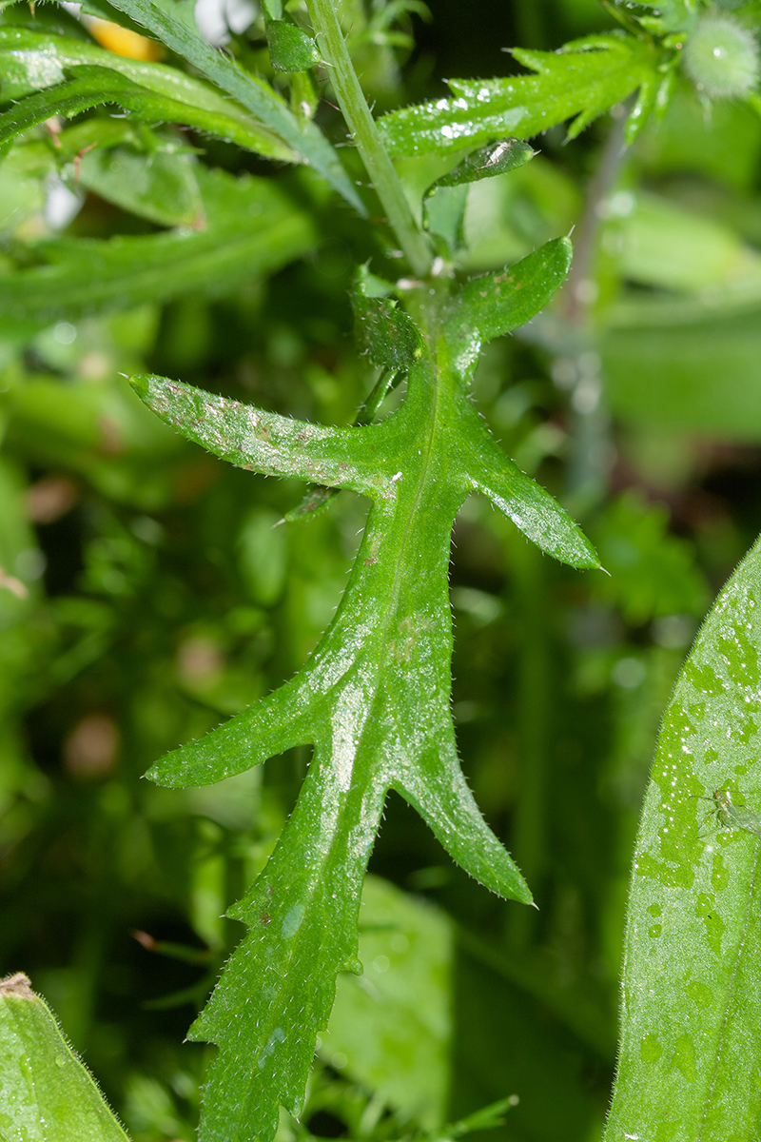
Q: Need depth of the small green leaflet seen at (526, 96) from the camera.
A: That's 16.5 cm.
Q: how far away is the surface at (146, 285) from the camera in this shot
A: Somewhere near 21.1 cm.
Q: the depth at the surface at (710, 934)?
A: The depth is 16.1 cm.
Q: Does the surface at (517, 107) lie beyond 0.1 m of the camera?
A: Yep
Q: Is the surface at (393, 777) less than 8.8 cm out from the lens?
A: Nope
